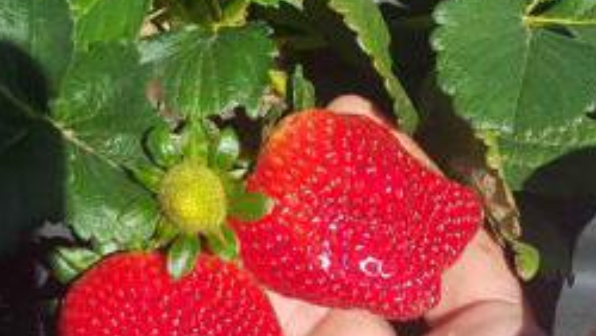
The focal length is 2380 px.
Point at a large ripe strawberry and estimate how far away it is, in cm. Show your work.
Position in the image: (354, 218)
Endpoints: (253, 175), (454, 260)
Span in the image = sqrt((454 - 253)^2 + (260 - 175)^2) = 218 px
Real span: about 5.1 cm
Distance from the camera = focal length * real span / span in the image = 2380 * 5.1 / 218 = 55.7 cm
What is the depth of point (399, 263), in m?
0.554
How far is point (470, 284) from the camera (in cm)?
58.7
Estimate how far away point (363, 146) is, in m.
0.560
